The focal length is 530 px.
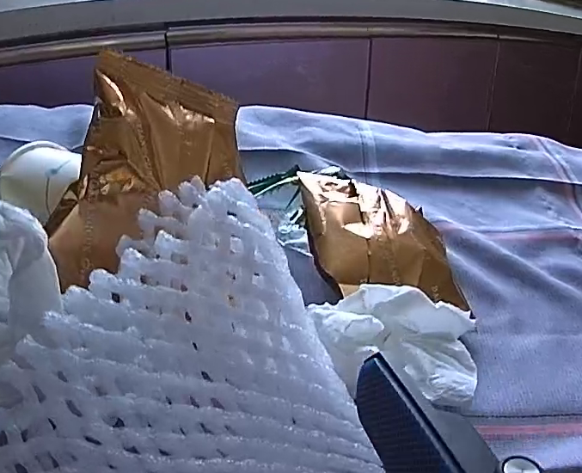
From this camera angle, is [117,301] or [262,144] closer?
[117,301]

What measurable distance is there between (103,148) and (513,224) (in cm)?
26.7

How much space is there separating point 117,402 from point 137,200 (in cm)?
7.3

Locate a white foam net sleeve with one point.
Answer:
(180,379)

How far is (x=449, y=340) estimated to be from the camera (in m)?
0.195

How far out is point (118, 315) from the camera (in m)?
0.124

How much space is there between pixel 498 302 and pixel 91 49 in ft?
1.927

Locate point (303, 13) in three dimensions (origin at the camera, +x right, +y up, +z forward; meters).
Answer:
(0.033, 0.328, 0.742)

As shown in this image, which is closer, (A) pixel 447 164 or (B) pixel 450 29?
(A) pixel 447 164

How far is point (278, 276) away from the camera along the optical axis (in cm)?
15.3

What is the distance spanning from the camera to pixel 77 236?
0.157 meters

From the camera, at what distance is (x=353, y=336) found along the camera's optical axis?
18.6 centimetres

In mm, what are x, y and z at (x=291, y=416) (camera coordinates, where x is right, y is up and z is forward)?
(2, -47, 134)

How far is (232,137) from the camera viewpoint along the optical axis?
0.200 meters

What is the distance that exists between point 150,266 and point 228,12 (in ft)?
2.102

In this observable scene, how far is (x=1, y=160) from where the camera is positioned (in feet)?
1.112

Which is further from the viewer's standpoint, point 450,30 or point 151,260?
point 450,30

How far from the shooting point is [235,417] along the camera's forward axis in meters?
0.126
